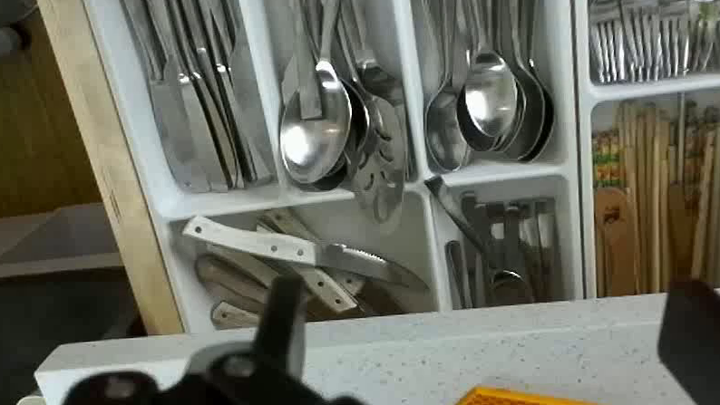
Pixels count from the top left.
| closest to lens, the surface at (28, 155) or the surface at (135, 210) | The surface at (135, 210) |
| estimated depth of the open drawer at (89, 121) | 51.9 centimetres |
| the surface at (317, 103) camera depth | 54.6 centimetres |
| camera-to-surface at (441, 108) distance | 54.3 centimetres |
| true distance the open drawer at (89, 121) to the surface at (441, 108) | 27.7 centimetres |
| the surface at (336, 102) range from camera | 54.1 centimetres |
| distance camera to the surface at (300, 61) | 54.6 centimetres |
